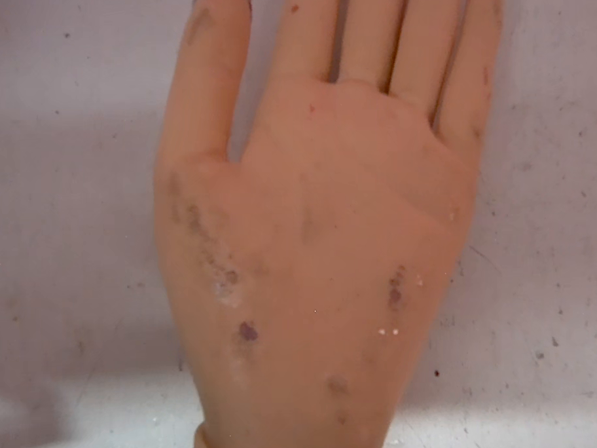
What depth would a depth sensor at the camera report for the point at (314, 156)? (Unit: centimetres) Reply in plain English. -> Along the camera's viewing axis, the point at (314, 156) is 11.9 centimeters out.
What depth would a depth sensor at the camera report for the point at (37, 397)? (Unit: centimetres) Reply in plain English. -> Along the camera's viewing axis, the point at (37, 397) is 16.6 centimeters out.
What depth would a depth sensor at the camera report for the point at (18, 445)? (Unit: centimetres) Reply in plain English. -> Along the camera's viewing axis, the point at (18, 445) is 16.6 centimeters out.
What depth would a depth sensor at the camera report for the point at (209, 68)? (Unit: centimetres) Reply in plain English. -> Along the camera's viewing axis, the point at (209, 68) is 12.4 centimeters out.
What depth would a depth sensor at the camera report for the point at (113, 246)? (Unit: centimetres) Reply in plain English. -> Along the camera's viewing axis, the point at (113, 246) is 16.3 centimeters out.
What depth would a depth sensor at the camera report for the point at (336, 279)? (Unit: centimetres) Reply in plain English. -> Along the camera's viewing axis, the point at (336, 279) is 11.2 centimeters out.
